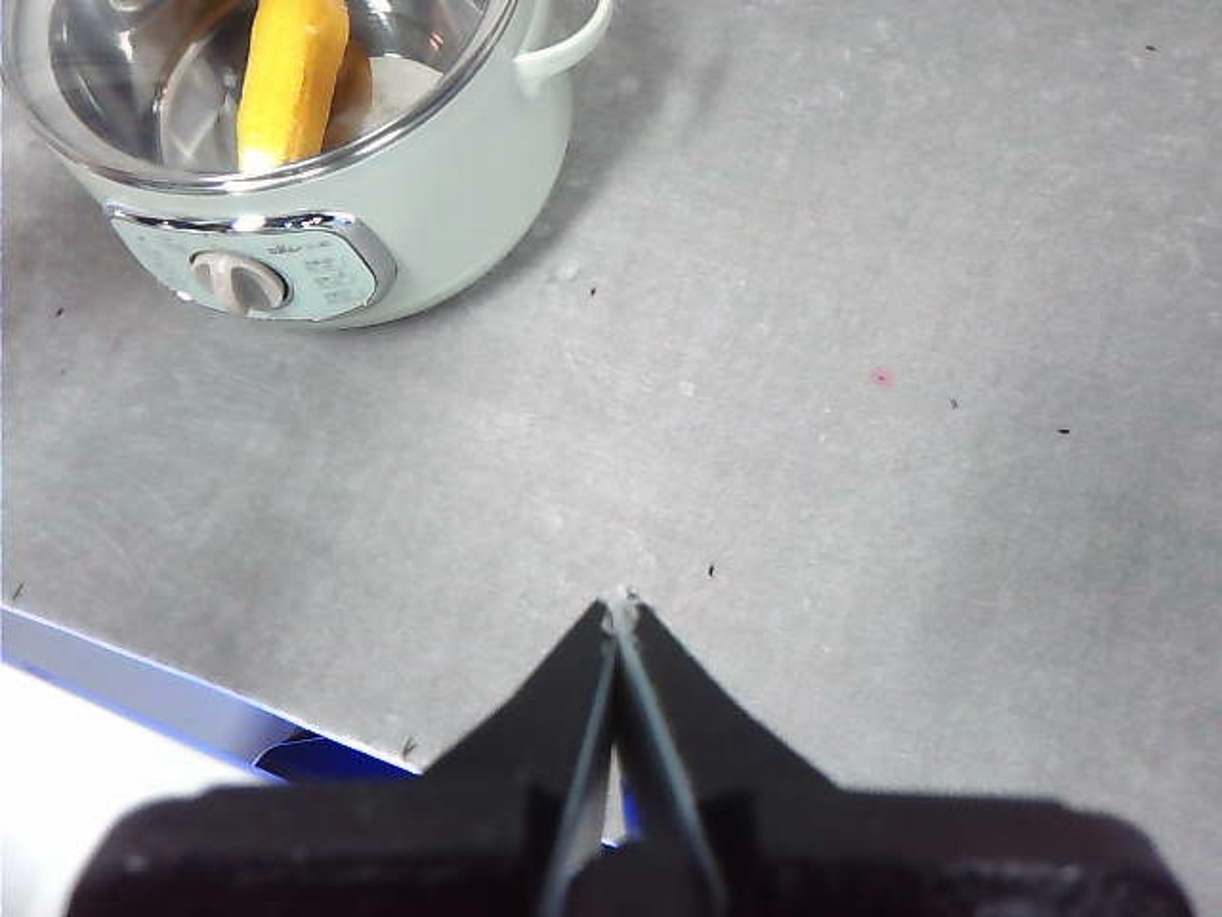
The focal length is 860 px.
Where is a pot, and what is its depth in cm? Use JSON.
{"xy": [440, 211], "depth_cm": 38.9}
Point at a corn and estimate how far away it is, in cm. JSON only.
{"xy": [296, 75], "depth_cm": 41.9}
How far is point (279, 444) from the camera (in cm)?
45.3
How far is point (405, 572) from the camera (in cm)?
42.7
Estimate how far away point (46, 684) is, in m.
0.423
